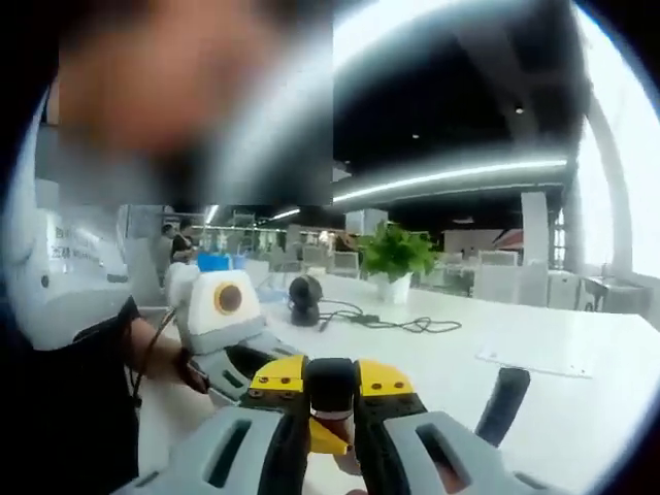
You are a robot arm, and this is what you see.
Which has more distance from the camera: the spot at pixel (x=376, y=129) or the spot at pixel (x=434, y=370)?
The spot at pixel (x=376, y=129)
how much further is the spot at pixel (x=471, y=138) than the spot at pixel (x=388, y=274) from the cam
Round it.
1.55 m
Is it the case that the spot at pixel (x=342, y=160) is closer to the camera than the spot at pixel (x=462, y=311)?
No
Judging from the image, how far is the spot at pixel (x=471, y=138) from the spot at pixel (x=434, y=370)? Round it.
3.30 m
The spot at pixel (x=388, y=274) and the spot at pixel (x=462, y=311): distance? Round it.
0.34 m
What is the direct line distance between the spot at pixel (x=341, y=414) and the spot at pixel (x=376, y=129)? Round it.
3.29 m
distance from camera to the spot at pixel (x=341, y=414)? Round it.
0.09 m
